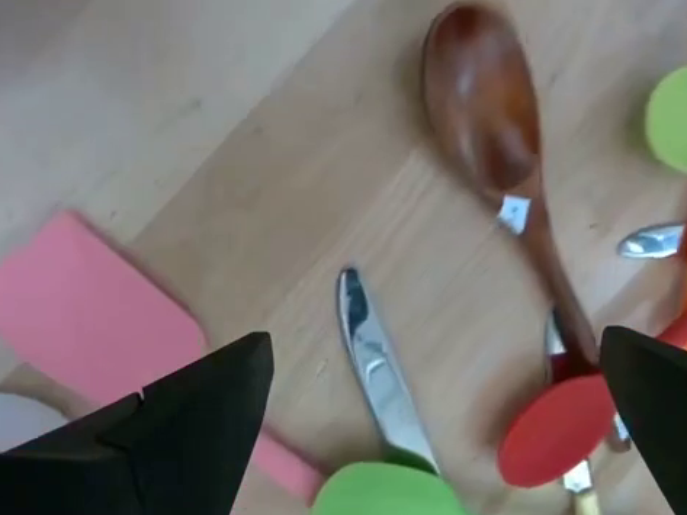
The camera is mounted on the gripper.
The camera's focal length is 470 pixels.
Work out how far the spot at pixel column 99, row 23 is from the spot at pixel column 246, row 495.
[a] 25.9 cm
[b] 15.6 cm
b
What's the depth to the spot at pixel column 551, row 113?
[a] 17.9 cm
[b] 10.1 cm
a
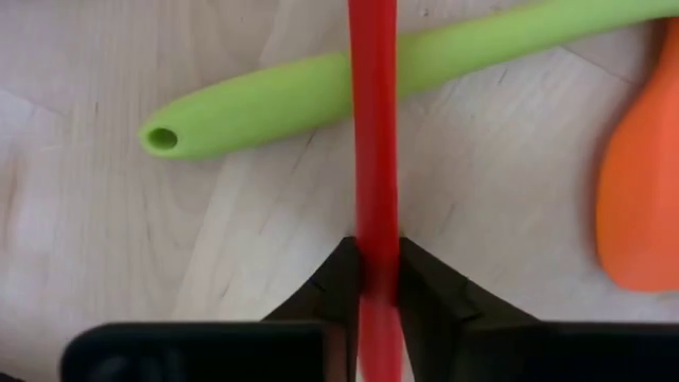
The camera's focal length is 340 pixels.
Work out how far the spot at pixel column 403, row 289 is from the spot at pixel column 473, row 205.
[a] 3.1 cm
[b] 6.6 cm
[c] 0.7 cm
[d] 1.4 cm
a
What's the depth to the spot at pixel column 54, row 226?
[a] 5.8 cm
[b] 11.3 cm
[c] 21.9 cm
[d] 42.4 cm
b
